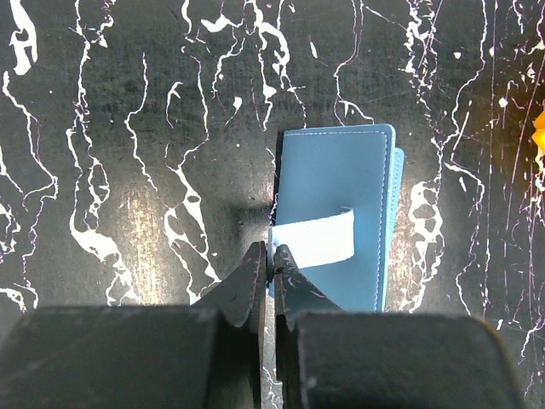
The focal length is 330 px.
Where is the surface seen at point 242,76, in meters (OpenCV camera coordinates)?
(-0.019, -0.081, 0.205)

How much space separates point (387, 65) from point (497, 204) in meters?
0.131

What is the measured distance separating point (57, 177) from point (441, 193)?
25.0 cm

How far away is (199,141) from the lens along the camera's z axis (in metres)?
0.205

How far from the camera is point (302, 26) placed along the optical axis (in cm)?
20.8

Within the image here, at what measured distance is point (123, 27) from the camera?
192 millimetres

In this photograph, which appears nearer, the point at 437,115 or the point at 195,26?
the point at 195,26

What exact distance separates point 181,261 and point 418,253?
0.164m

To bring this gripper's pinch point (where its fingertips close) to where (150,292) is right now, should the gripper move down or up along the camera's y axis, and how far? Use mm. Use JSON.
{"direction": "down", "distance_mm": 34}

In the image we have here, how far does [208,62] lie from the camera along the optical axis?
0.201m

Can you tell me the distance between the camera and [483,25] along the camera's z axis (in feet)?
0.745

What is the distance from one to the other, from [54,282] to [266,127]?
161 millimetres

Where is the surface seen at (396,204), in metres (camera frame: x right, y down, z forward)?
(0.084, -0.002, 0.226)

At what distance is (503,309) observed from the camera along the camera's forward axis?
0.827 ft

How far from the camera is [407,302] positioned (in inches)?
9.38

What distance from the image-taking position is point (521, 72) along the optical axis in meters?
0.235

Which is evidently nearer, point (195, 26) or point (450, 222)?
point (195, 26)

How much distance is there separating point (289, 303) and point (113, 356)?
0.054 meters

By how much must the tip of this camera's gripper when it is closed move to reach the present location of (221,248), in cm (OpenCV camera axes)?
(-3.1, 0.7, 6.4)

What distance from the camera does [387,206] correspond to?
0.489 feet

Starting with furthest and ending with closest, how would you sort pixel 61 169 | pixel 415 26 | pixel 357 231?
1. pixel 415 26
2. pixel 61 169
3. pixel 357 231

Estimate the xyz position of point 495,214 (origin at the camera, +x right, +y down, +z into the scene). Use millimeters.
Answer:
(164, 5, 243)

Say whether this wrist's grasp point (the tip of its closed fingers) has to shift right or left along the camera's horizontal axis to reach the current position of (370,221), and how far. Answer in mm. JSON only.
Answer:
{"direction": "right", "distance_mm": 47}

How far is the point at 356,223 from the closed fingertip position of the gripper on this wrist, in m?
0.045

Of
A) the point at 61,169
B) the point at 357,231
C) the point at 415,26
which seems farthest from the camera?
the point at 415,26
